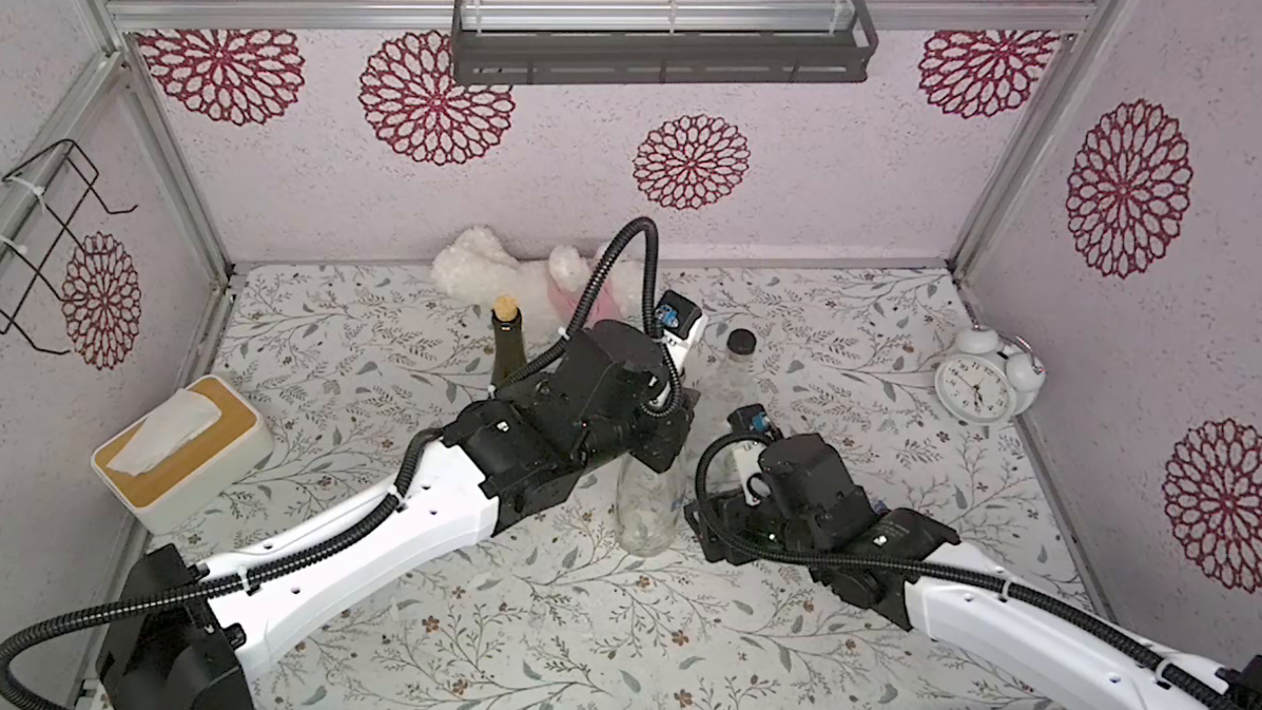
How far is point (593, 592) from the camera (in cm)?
90.4
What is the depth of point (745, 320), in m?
1.177
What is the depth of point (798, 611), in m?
0.891
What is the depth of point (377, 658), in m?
0.859
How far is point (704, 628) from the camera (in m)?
0.879
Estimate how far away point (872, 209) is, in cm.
121.6
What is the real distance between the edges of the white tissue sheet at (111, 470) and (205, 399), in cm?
13.3
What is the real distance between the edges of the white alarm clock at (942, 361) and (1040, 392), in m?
0.114
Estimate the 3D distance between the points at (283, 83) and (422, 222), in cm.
28.0
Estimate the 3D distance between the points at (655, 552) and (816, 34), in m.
0.657
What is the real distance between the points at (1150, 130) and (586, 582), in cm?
82.8
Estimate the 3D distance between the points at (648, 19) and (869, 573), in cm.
66.9
